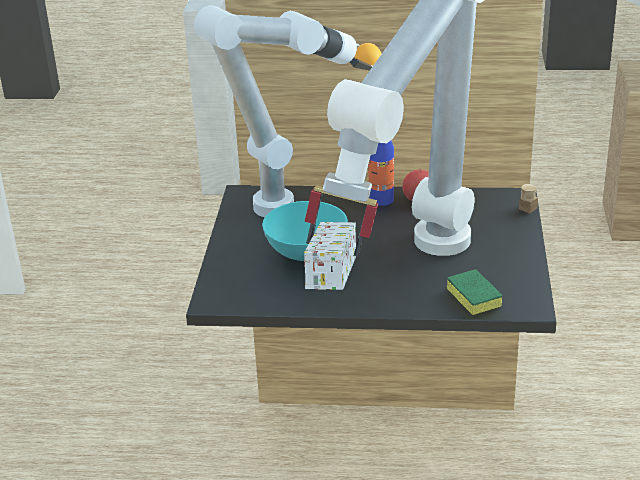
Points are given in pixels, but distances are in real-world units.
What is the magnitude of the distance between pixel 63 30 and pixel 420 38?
14.396 ft

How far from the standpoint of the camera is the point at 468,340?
3252mm

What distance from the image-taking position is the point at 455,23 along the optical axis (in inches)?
87.82

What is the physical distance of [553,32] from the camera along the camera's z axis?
5.332m

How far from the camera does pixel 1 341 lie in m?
3.760

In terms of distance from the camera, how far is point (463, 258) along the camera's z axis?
2.447 m

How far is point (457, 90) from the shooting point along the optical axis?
2.296 metres

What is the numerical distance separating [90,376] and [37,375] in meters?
0.172

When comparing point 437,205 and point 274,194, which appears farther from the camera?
point 274,194

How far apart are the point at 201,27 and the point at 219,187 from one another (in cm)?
219.7

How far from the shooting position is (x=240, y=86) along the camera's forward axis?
2.416 meters

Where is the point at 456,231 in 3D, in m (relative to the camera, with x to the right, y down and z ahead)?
(0.298, -0.019, 2.466)

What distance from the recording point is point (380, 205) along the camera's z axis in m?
2.650

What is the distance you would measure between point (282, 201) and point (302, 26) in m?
0.449

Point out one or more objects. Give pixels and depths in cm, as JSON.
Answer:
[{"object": "box", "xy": [330, 255], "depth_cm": 200.8}, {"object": "sponge", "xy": [474, 292], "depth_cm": 228.7}]

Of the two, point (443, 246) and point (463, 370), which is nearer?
point (443, 246)

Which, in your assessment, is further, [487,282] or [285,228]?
[285,228]

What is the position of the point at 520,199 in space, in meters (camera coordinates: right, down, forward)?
(0.460, -0.093, 2.595)
